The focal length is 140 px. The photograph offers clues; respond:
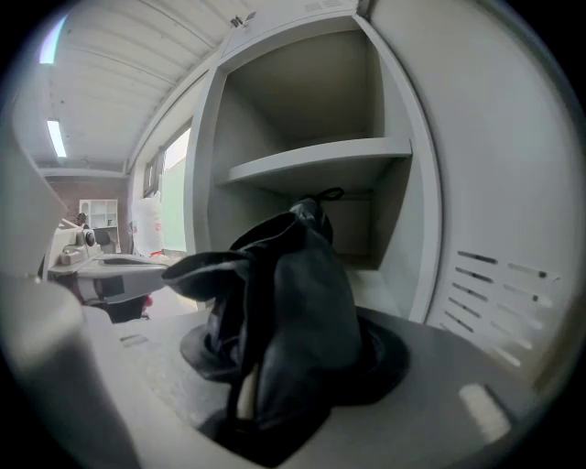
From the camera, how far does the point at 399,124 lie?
0.121 m

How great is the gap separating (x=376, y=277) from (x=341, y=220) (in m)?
0.261

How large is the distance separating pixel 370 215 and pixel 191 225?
486 mm

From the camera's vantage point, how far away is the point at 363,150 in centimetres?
13.2

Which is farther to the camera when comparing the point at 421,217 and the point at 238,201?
the point at 238,201

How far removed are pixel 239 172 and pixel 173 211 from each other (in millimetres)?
2129

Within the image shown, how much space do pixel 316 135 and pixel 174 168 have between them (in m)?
2.228

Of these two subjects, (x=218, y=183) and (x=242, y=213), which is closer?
(x=218, y=183)

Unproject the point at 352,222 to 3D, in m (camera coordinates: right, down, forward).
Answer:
(0.212, -0.042, 0.470)

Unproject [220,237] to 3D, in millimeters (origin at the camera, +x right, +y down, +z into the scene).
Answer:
(-113, 6, 199)

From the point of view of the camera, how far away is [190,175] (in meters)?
0.157

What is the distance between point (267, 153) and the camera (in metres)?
0.310

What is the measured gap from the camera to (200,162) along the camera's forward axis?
16.2cm

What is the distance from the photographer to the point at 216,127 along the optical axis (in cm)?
17.2

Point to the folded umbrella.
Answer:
(302, 284)

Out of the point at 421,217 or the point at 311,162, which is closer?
the point at 421,217

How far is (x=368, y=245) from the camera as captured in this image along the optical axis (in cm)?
45.3

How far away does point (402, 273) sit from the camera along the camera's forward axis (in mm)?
159
